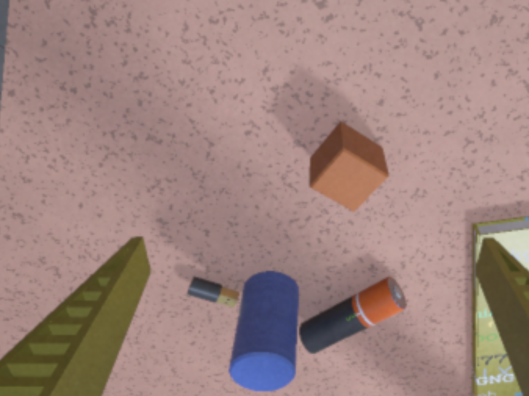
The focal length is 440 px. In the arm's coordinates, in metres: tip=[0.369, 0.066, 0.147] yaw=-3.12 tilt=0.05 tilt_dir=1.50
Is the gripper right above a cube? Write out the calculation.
Cube: pixel (348, 166)
Going straight down, the gripper lands at: (315, 111)
Error right in the image ≈ 0.015 m
Error up in the image ≈ -0.013 m
Image right, in the arm's axes = (cos(yaw), sin(yaw)) = (cos(-3.12), sin(-3.12)) = (-1.000, -0.022)
Image up, in the arm's axes = (-sin(yaw), cos(yaw)) = (0.022, -1.000)
Move = error right × image right + error up × image up = 0.015 × (-1.000, -0.022) + (-0.013) × (0.022, -1.000) = (-0.015, 0.013) m
New position = tip + move = (0.369, 0.066) + (-0.015, 0.013) = (0.354, 0.079) m
Distance to move = √((-0.015)² + 0.013²) = 0.01985 m
Lined up (within 0.02 m)? 0.01985 < 0.02, so yes
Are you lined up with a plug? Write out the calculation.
Plug: pixel (212, 291)
Going straight down, the gripper lands at: (315, 111)
Error right in the image ≈ -0.063 m
Error up in the image ≈ -0.119 m
Image right, in the arm's axes = (cos(yaw), sin(yaw)) = (cos(-3.12), sin(-3.12)) = (-1.000, -0.022)
Image up, in the arm's axes = (-sin(yaw), cos(yaw)) = (0.022, -1.000)
Move = error right × image right + error up × image up = -0.063 × (-1.000, -0.022) + (-0.119) × (0.022, -1.000) = (0.060, 0.120) m
New position = tip + move = (0.369, 0.066) + (0.060, 0.120) = (0.429, 0.186) m
Distance to move = √(0.060² + 0.120²) = 0.134 m
Lined up (within 0.02 m)? 0.134 ≥ 0.02, so no
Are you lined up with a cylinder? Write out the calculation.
Cylinder: pixel (266, 332)
Going straight down, the gripper lands at: (315, 111)
Error right in the image ≈ -0.025 m
Error up in the image ≈ -0.108 m
Image right, in the arm's axes = (cos(yaw), sin(yaw)) = (cos(-3.12), sin(-3.12)) = (-1.000, -0.022)
Image up, in the arm's axes = (-sin(yaw), cos(yaw)) = (0.022, -1.000)
Move = error right × image right + error up × image up = -0.025 × (-1.000, -0.022) + (-0.108) × (0.022, -1.000) = (0.023, 0.109) m
New position = tip + move = (0.369, 0.066) + (0.023, 0.109) = (0.392, 0.175) m
Distance to move = √(0.023² + 0.109²) = 0.111 m
Lined up (within 0.02 m)? 0.111 ≥ 0.02, so no
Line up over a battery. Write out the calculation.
Battery: pixel (352, 315)
Going straight down, the gripper lands at: (315, 111)
Error right in the image ≈ 0.023 m
Error up in the image ≈ -0.130 m
Image right, in the arm's axes = (cos(yaw), sin(yaw)) = (cos(-3.12), sin(-3.12)) = (-1.000, -0.022)
Image up, in the arm's axes = (-sin(yaw), cos(yaw)) = (0.022, -1.000)
Move = error right × image right + error up × image up = 0.023 × (-1.000, -0.022) + (-0.130) × (0.022, -1.000) = (-0.026, 0.129) m
New position = tip + move = (0.369, 0.066) + (-0.026, 0.129) = (0.343, 0.195) m
Distance to move = √((-0.026)² + 0.129²) = 0.132 m
Lined up to begin with (within 0.02 m)? 0.132 ≥ 0.02, so no
